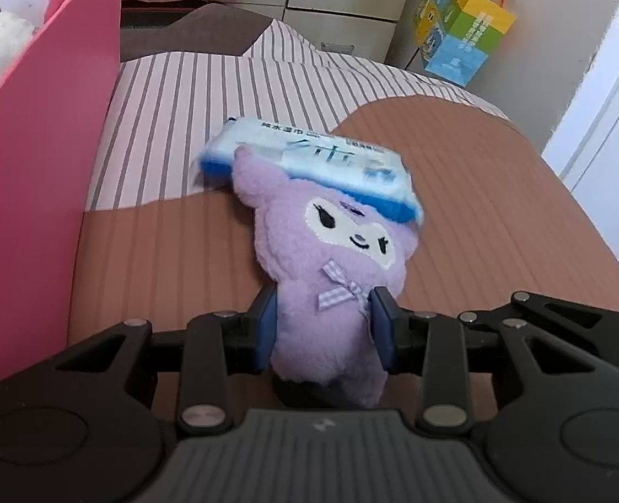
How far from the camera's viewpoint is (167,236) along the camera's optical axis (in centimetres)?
19.6

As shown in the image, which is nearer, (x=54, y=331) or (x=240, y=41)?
(x=54, y=331)

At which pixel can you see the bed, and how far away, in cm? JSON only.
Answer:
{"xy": [482, 169], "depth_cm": 31.2}

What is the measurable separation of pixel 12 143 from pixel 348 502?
4.35 inches

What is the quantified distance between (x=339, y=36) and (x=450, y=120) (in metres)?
0.823

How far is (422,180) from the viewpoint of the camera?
0.917 ft

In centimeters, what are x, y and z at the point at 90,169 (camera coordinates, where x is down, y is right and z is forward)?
(-4.2, -12.1, 20.1)

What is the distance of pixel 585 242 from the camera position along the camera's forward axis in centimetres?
28.4

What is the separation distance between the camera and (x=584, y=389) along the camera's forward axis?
0.060 metres

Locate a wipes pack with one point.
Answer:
(317, 161)

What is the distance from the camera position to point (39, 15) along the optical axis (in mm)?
221

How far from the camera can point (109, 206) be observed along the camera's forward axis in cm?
19.8

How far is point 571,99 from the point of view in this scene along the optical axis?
1.802ft

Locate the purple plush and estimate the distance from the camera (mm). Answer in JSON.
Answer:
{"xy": [339, 268], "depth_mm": 149}

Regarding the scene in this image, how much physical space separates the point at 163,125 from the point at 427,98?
0.833 feet

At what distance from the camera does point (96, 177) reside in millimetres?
208

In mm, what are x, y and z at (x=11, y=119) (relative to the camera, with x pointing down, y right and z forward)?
(-32, -79, 83)

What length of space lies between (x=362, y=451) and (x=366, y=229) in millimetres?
121

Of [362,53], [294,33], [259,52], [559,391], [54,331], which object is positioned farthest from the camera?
[362,53]

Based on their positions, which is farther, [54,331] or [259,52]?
[259,52]
